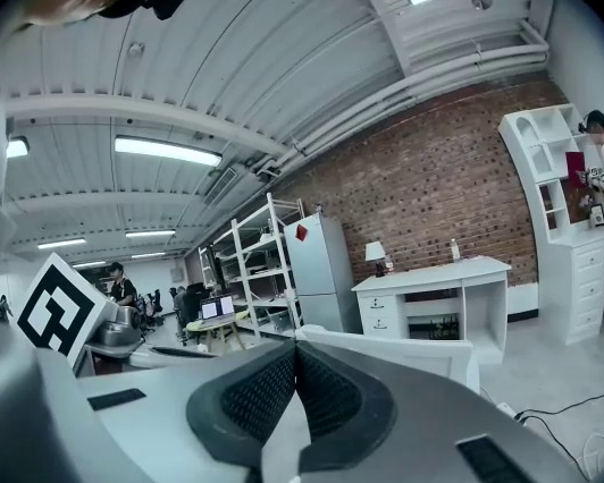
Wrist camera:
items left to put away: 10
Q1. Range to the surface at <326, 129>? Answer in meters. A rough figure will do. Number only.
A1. 1.9

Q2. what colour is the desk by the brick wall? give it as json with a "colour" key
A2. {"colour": "white"}

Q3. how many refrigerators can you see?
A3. just one

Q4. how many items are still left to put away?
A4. 10 items

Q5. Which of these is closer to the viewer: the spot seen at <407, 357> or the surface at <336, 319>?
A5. spot seen at <407, 357>

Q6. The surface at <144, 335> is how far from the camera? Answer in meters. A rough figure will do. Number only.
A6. 3.2

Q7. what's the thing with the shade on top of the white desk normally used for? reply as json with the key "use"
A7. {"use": "giving light"}

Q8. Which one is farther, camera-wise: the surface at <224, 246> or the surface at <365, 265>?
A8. surface at <224, 246>

